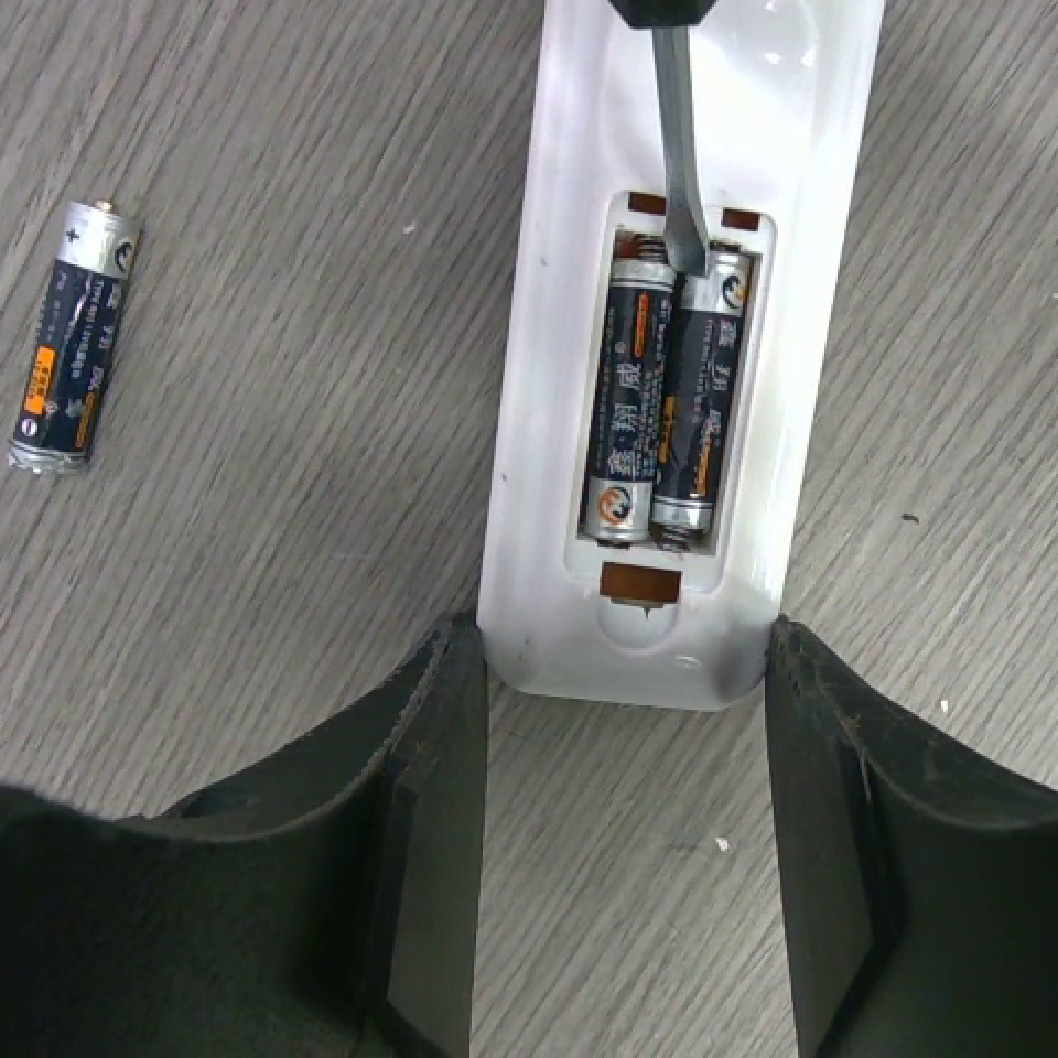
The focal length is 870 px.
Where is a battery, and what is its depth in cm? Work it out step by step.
Location: (80, 314)
Endpoints: (44, 472), (105, 203)
Size in pixels = sqrt((105 - 44)**2 + (472 - 203)**2) = 276 px
Actual size ~ 4.2 cm
Depth = focal length * actual size / size in pixels = 870 * 4.2 / 276 = 13.2 cm
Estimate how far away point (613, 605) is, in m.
0.14
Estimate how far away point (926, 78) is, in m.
0.14
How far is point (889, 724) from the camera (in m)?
0.10
